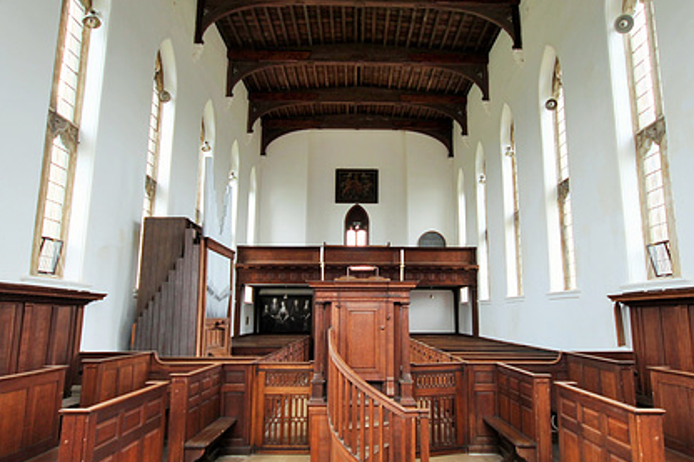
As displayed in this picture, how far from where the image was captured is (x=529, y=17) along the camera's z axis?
962 cm

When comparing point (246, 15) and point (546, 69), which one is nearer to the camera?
point (546, 69)

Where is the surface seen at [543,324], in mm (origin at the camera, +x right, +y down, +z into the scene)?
(3350, 1592, 8766)

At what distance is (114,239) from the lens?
6814 millimetres

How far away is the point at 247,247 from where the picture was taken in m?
12.9

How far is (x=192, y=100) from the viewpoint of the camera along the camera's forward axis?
10137 millimetres

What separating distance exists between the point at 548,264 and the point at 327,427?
574 cm

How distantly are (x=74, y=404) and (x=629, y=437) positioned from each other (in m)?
4.51

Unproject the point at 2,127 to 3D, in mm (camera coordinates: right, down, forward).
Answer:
(-3066, -924, 4731)

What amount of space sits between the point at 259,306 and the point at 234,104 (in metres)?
5.74

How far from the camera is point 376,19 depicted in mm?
11897

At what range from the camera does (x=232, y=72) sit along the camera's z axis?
12888 mm

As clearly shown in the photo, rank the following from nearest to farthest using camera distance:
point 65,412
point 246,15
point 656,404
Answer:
point 65,412, point 656,404, point 246,15

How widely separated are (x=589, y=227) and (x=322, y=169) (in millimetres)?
11421

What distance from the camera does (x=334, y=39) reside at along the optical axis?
12.9m

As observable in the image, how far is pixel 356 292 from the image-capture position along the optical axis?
16.4ft

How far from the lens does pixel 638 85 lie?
247 inches

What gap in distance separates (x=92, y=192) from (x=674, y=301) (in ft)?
20.7

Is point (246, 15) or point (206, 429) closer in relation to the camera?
point (206, 429)

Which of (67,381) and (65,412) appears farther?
(67,381)

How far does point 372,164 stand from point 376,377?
43.2 feet

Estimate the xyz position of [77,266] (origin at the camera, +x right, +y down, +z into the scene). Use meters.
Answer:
(-3.04, 0.39, 5.99)

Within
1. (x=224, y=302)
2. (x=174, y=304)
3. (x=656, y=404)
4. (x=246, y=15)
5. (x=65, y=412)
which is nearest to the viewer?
(x=65, y=412)
